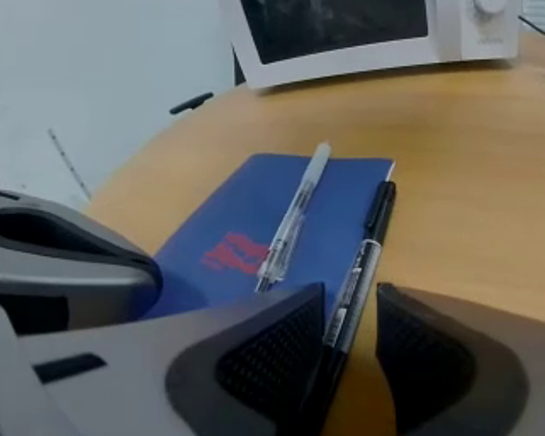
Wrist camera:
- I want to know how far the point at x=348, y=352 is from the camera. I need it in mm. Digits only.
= 117
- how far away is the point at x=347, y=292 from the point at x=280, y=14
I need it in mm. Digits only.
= 370
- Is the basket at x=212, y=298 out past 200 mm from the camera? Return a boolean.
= Basket not found
